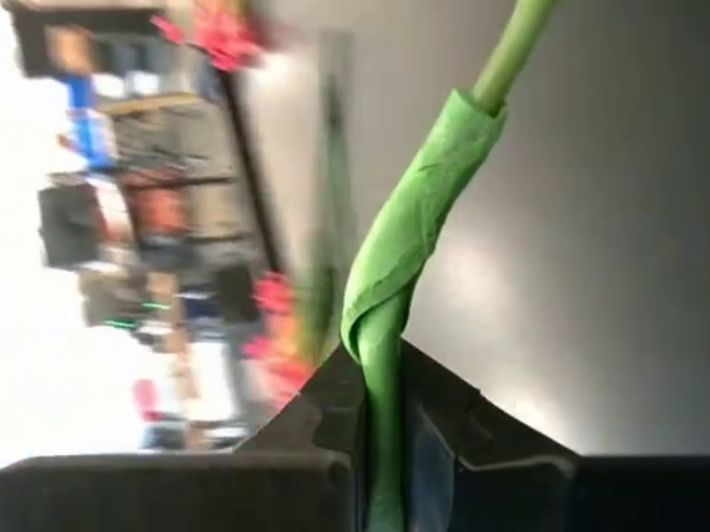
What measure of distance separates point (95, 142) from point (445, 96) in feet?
12.005

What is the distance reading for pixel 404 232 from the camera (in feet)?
0.268

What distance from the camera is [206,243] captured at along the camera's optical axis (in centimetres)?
343.2

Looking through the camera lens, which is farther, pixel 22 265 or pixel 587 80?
pixel 22 265

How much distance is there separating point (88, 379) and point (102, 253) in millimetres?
864

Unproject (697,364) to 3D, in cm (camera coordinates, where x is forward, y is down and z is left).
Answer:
(16.1, 3.2, -11.2)

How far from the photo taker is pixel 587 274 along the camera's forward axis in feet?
0.630

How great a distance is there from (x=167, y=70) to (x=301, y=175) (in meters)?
3.744

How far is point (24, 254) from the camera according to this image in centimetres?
304.5

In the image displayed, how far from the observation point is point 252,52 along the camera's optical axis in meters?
0.519

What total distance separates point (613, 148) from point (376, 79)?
0.557 feet

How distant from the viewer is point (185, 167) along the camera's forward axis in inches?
138.78

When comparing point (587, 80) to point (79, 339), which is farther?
point (79, 339)

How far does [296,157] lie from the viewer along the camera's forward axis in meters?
0.456

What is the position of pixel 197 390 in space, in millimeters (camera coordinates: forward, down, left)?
(3368, 898, 1133)

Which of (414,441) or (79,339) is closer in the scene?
(414,441)

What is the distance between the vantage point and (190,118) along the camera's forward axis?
3.597 meters
